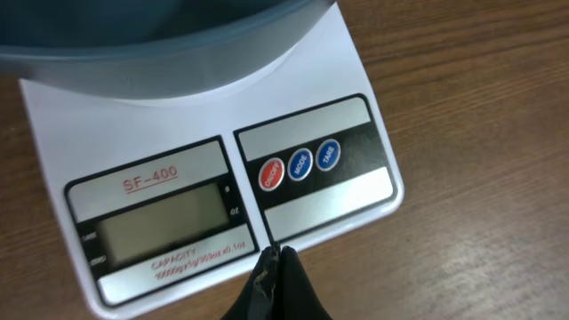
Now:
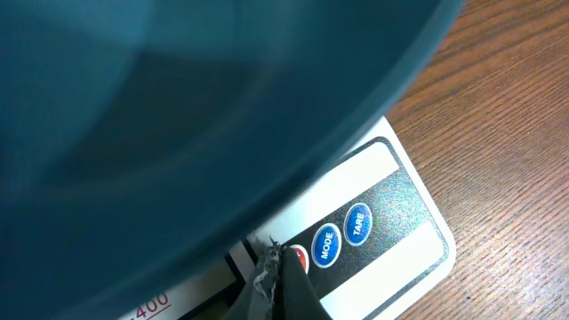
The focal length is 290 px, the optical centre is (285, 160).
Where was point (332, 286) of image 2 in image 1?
[297, 195]
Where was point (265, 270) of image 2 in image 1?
on the gripper
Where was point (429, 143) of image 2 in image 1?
[406, 115]
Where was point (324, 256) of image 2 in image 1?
[296, 171]
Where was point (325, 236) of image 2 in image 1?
[301, 157]
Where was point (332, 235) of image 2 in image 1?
[306, 157]
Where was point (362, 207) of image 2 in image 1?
[334, 143]
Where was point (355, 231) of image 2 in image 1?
[324, 159]
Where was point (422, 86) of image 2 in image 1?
[412, 68]
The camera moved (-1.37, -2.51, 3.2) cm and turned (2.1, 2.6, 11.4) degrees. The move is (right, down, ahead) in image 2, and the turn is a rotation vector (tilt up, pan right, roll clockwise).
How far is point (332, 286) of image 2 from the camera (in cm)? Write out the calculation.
In image 1: (297, 195)
Lens distortion: small
Corrected for the turn = (297, 195) rotated by (-2.1, -2.6, -11.4) degrees = (292, 204)
Disparity in y = 204 - 286 = -82 px
Pixels from centre = 204 - 160 = 44 px
Depth = (focal length * move down - pixels from centre * move ahead) / disparity = (290 * (-2.51) - 44 * 3.2) / (-82) = (-727.9 - 140.8) / (-82) = -868.7 / (-82) = 10.6 cm
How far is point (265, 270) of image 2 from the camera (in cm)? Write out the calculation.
In image 1: it moves with the camera, so can't triangulate
Estimated depth ~ 7.5 cm
